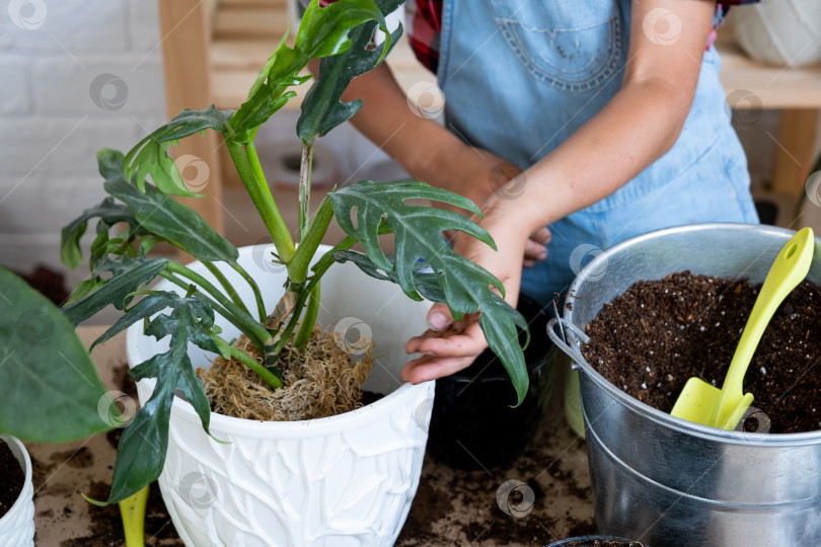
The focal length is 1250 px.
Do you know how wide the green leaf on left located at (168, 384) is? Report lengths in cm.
It's about 8 centimeters across.
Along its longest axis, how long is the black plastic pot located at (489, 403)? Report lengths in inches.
Approximately 6 inches.
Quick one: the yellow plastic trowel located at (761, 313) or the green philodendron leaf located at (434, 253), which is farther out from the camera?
My answer is the yellow plastic trowel.
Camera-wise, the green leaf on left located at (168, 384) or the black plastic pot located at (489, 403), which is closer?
The green leaf on left is closer.
